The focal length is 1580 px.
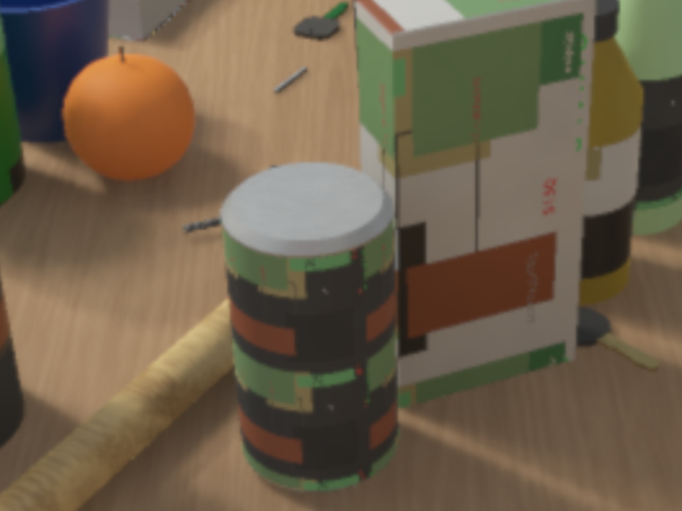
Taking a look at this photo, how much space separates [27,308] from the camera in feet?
2.51

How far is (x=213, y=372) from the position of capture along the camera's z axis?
692mm

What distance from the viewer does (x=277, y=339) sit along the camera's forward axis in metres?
0.60

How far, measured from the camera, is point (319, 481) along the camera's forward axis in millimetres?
636

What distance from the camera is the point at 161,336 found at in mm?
741

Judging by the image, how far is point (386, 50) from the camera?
0.60 metres
